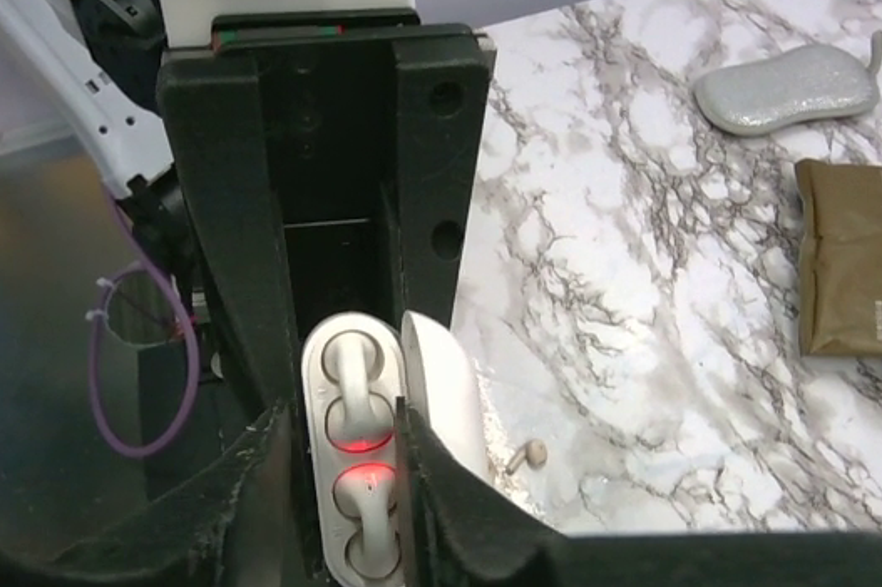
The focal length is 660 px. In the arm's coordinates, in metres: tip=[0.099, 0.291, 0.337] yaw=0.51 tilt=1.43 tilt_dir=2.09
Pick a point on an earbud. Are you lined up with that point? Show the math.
Earbud: pixel (362, 487)
Where the gripper would land if lowered straight down: (342, 423)
Offset right in the picture ≈ 0.003 m
Offset up in the picture ≈ -0.012 m
Picture right, in the arm's axes = (cos(yaw), sin(yaw)) = (cos(0.51), sin(0.51)) = (0.873, 0.488)
Picture up, in the arm's axes = (-sin(yaw), cos(yaw)) = (-0.488, 0.873)
Move = offset right * picture right + offset up * picture up = 0.003 * (0.873, 0.488) + (-0.012) * (-0.488, 0.873) = (0.008, -0.009) m
Goal = tip + move = (0.099, 0.291) + (0.008, -0.009) = (0.107, 0.282) m
Length of the move = sqrt(0.008^2 + (-0.009)^2) = 0.012 m
Lined up (within 0.02 m)? 0.012 < 0.02, so yes
